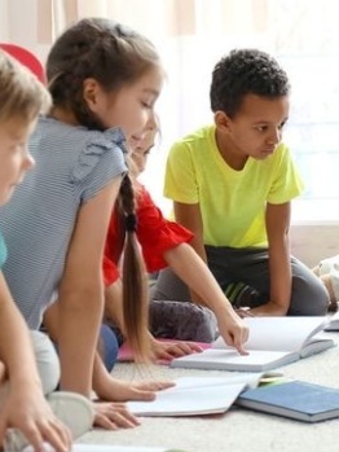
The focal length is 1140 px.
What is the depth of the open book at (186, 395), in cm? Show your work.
Edges: (127, 406), (261, 374)
Real size ≈ 19.6 cm
Apparent size = √((261 - 127)² + (406 - 374)²) = 138 px
Depth = focal length · real size / apparent size = 1140 · 19.6 / 138 = 161.9 cm
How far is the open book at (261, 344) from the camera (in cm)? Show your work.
Edges: (171, 365), (334, 344)
Real size ≈ 29.3 cm
Apparent size = √((334 - 171)² + (365 - 344)²) = 164 px
Depth = focal length · real size / apparent size = 1140 · 29.3 / 164 = 203.7 cm
